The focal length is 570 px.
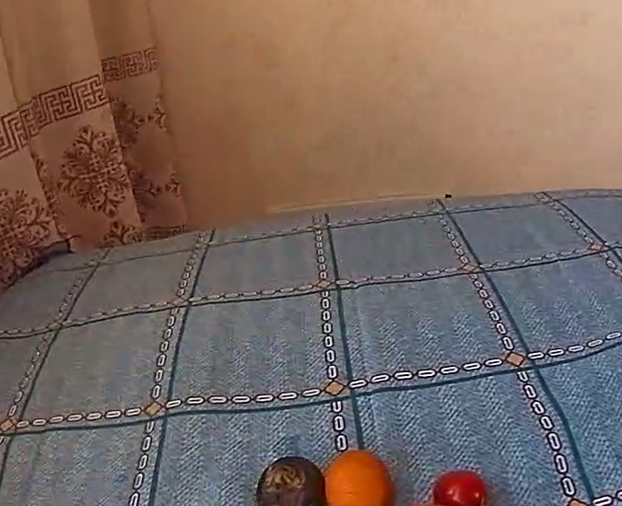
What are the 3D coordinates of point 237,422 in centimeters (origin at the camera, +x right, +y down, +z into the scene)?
(-5.0, 10.8, 35.7)

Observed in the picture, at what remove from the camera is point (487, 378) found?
0.361 metres

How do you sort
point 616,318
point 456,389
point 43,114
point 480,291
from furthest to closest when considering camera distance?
point 43,114 → point 480,291 → point 616,318 → point 456,389

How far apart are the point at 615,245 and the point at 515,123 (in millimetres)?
753

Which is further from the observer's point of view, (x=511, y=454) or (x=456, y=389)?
(x=456, y=389)

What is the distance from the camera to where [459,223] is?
1.872 feet

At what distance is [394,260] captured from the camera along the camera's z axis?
0.517 metres

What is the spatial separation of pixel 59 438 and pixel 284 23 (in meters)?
0.959

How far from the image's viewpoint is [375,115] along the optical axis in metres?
1.182

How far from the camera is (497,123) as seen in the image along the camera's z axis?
1170 millimetres

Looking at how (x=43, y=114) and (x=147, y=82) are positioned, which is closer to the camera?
(x=43, y=114)

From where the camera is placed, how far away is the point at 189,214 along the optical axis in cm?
129.4

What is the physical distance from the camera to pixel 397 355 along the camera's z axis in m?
0.392

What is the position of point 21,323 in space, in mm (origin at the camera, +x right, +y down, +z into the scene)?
(-287, 54, 507)

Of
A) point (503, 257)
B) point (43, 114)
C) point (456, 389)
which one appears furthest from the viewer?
point (43, 114)

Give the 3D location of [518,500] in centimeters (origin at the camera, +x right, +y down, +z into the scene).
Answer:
(11.2, 13.2, 27.2)

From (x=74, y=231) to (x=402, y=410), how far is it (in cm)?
67.4

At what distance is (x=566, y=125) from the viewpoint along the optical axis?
1.158 meters

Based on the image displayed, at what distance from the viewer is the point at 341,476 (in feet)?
0.889

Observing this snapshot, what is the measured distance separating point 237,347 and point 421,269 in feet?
0.587

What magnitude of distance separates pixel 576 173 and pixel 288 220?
859mm

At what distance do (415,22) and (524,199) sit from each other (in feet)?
2.088

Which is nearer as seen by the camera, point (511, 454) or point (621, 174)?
point (511, 454)
